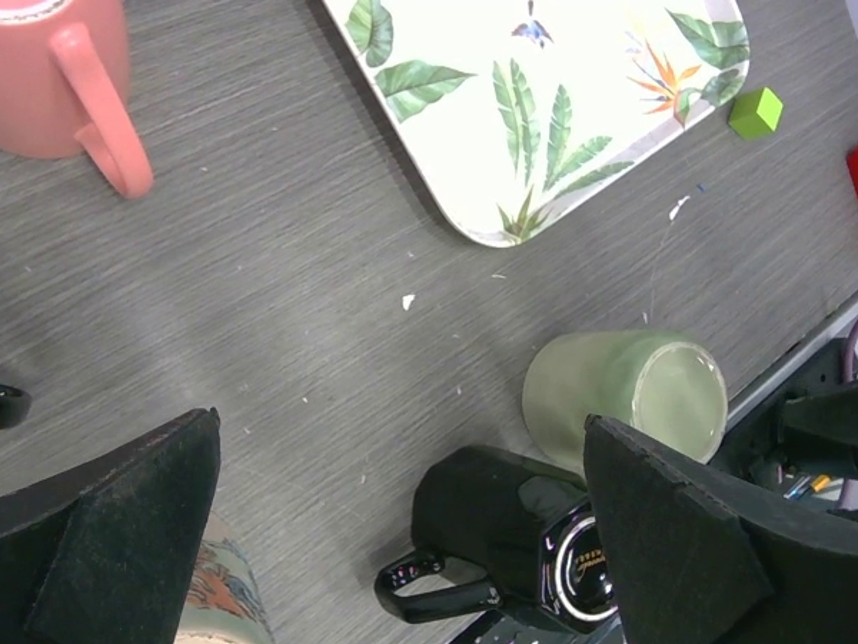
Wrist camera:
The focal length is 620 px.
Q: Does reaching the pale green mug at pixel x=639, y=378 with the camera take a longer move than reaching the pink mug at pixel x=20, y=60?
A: Yes
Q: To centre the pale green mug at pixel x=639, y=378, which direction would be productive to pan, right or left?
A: Right
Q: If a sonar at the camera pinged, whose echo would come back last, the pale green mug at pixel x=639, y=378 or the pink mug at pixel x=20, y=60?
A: The pale green mug
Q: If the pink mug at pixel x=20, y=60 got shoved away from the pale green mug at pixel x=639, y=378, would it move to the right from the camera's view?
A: No
